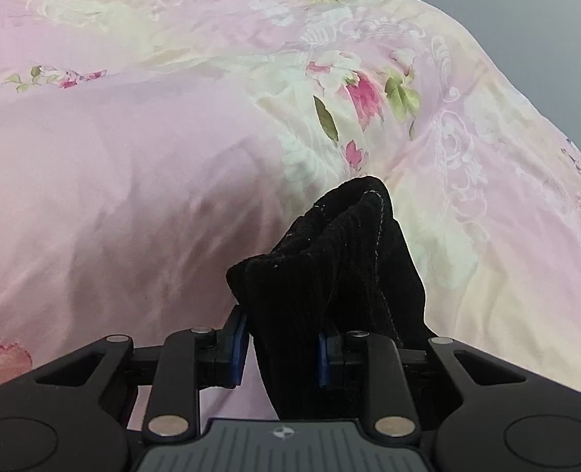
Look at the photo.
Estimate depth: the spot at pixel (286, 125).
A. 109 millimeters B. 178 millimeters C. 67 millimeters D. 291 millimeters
D
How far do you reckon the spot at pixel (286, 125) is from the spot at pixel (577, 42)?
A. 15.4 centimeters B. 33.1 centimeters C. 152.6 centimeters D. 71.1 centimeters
C
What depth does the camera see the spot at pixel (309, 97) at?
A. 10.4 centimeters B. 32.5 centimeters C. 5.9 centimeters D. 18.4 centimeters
B
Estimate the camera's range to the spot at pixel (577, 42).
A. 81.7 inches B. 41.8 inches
B
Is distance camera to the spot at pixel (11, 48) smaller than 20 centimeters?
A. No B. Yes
A
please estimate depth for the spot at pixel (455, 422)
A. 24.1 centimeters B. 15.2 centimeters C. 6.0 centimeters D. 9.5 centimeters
C
